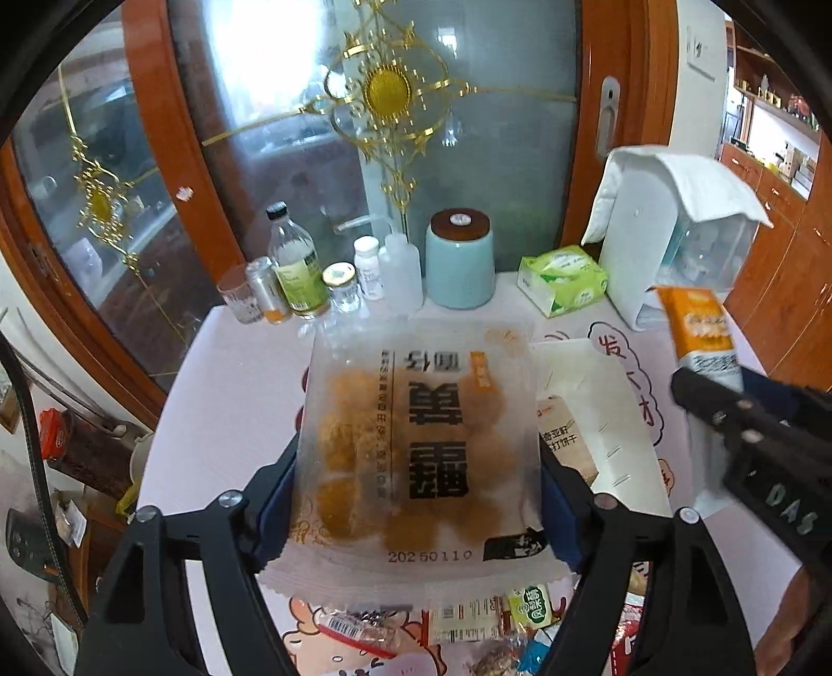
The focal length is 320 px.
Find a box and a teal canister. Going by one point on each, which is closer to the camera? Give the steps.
Box: pixel (587, 395), depth ≈ 38.2 cm
Teal canister: pixel (459, 259), depth ≈ 43.7 cm
Comparison: 38.2 < 43.7
Answer: box
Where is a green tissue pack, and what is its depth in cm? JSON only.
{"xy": [564, 278], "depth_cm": 44.8}
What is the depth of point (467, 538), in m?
0.077
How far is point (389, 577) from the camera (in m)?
0.073
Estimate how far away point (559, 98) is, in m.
0.341
